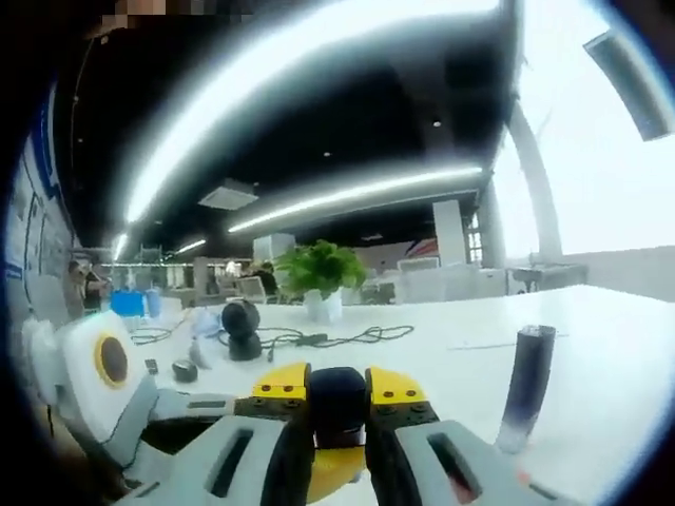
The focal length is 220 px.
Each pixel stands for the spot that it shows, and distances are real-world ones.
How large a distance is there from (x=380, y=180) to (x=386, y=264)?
2.094 metres

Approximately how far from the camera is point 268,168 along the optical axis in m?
3.072

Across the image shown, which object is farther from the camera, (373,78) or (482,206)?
(482,206)

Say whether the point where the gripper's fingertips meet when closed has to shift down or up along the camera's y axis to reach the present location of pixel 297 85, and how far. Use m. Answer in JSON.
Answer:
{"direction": "up", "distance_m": 1.820}

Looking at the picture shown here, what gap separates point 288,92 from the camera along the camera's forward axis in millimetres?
1758

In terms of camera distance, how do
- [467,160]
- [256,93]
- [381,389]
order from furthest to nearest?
[467,160]
[256,93]
[381,389]

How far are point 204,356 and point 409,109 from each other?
2.902m

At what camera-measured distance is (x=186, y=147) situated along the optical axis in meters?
2.023

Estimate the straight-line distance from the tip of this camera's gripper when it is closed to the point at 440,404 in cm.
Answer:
20.3

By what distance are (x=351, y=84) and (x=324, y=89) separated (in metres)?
0.285

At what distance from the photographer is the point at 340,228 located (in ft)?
17.208

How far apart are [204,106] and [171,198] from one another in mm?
2333

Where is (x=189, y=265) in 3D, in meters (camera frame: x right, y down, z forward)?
(-3.750, 0.086, 4.367)

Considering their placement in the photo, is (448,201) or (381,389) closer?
(381,389)

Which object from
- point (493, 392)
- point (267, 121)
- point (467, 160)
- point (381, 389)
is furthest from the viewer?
point (467, 160)

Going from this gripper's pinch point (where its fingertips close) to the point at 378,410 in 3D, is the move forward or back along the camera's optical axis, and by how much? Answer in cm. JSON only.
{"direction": "back", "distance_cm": 6.2}

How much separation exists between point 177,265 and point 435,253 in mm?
6185

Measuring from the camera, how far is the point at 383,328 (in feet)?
2.286

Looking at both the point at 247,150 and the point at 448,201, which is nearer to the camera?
the point at 247,150

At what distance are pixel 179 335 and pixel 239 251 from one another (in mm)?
4490

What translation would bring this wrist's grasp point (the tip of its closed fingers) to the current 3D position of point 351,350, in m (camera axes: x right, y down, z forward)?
(-0.001, 0.159, 0.383)

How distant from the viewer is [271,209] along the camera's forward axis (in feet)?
14.370

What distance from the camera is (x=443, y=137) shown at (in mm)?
2693

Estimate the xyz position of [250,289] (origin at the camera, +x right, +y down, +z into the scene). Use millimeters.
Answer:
(-1589, 459, 3427)

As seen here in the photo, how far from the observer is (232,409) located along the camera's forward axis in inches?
4.14

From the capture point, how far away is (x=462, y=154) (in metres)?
3.098

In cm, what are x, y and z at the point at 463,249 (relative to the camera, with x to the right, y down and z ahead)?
(274.4, -28.7, 479.8)
